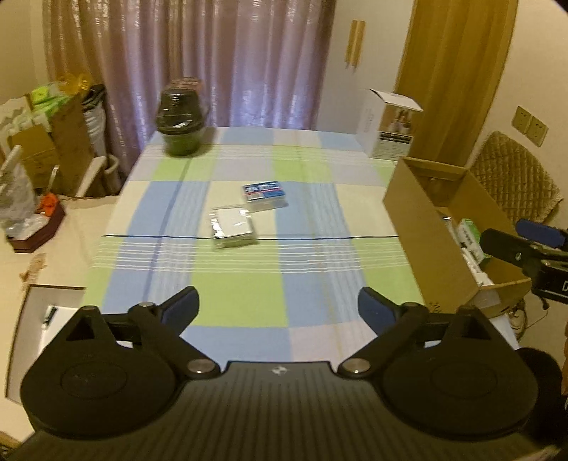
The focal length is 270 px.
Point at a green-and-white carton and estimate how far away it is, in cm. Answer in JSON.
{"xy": [472, 241], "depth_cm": 45.6}
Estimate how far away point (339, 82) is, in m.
1.164
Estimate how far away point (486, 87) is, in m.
0.698
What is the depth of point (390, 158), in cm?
73.8
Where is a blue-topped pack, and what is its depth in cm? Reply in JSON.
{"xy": [265, 197], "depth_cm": 51.5}
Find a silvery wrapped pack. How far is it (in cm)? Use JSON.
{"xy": [233, 228], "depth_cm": 44.9}
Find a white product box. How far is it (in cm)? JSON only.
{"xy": [389, 124], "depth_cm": 65.4}
